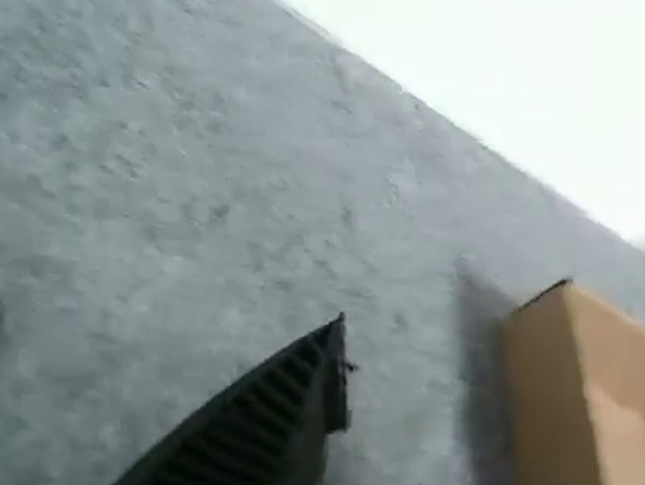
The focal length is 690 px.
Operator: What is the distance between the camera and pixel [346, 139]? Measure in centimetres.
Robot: It's 38.5 centimetres away.
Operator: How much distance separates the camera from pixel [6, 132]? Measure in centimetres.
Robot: Around 24.8 centimetres.
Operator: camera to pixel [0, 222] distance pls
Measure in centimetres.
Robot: Maybe 22.6 centimetres.
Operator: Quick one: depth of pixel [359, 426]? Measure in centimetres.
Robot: The depth is 26.4 centimetres.
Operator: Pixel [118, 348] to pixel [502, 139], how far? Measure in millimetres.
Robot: Estimated: 356 millimetres.
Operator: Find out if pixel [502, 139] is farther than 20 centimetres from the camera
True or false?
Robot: true
